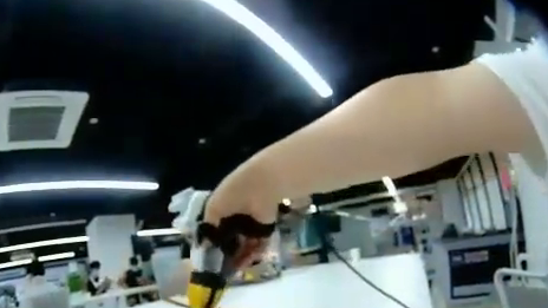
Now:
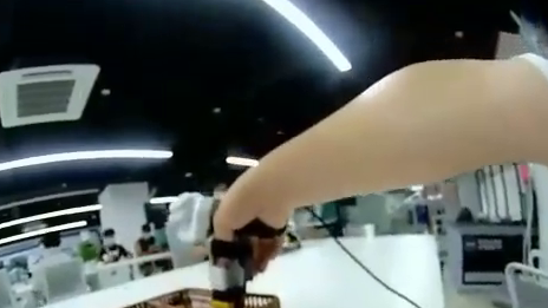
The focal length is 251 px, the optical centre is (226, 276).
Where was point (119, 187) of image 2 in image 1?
[107, 218]
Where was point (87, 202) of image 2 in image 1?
[75, 233]
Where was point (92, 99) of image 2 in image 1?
[81, 128]
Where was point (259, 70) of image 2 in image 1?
[243, 99]
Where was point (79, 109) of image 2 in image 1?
[68, 137]
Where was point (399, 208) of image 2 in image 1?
[384, 231]
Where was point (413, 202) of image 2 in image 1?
[398, 224]
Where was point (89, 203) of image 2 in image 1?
[76, 234]
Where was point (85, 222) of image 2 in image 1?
[73, 253]
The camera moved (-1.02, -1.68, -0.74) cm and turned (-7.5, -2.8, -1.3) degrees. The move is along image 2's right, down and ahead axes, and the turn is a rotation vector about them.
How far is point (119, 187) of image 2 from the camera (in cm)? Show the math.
In image 1: (107, 218)
Lens distortion: too large to triangulate
Depth by eye ~ 369.8 cm
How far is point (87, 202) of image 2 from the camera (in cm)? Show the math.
In image 1: (75, 233)
Lens distortion: too large to triangulate
Depth by eye ~ 375.8 cm
